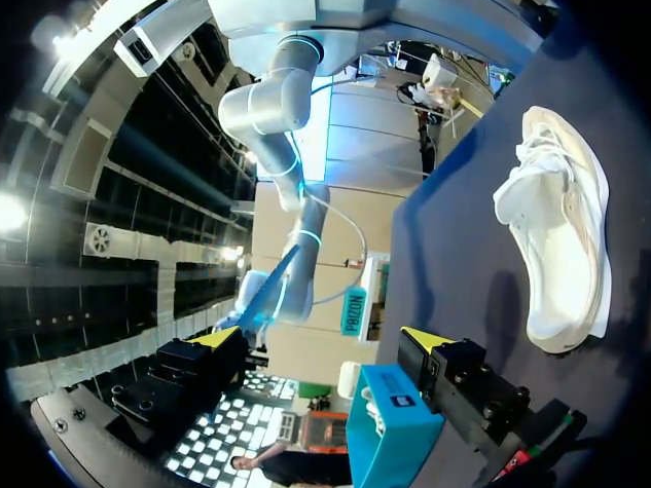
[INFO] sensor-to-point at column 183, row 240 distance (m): 5.01
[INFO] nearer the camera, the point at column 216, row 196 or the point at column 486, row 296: point at column 486, row 296
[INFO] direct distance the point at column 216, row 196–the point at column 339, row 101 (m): 4.99
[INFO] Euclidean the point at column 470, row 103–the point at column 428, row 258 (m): 1.72
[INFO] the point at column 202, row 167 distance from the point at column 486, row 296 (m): 6.44
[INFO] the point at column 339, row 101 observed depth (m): 2.25
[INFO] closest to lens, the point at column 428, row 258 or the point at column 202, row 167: point at column 428, row 258
